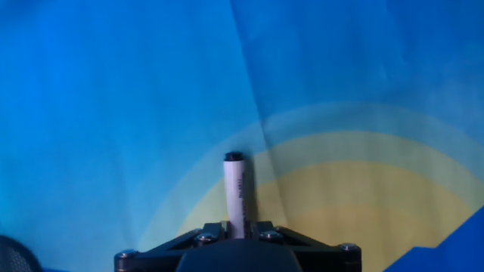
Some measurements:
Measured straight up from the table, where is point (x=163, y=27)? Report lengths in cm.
0.0 cm
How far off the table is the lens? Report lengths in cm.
26.4 cm
